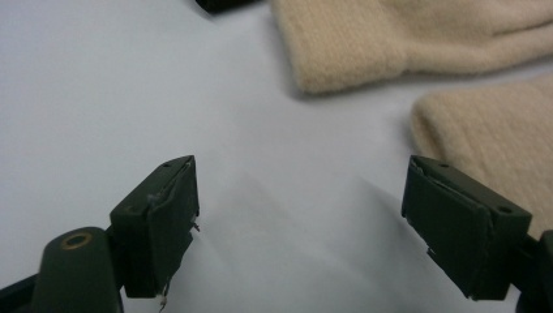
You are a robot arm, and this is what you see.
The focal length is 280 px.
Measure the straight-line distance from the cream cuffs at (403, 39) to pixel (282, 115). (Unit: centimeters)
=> approx 7.0 centimeters
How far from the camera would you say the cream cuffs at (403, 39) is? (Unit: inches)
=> It's roughly 5.4 inches from the lens.
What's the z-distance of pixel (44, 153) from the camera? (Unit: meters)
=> Roughly 0.127 meters.
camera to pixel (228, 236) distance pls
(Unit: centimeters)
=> Around 10.7 centimeters.
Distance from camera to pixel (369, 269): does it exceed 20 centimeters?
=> no
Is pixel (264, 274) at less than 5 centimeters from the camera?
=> no
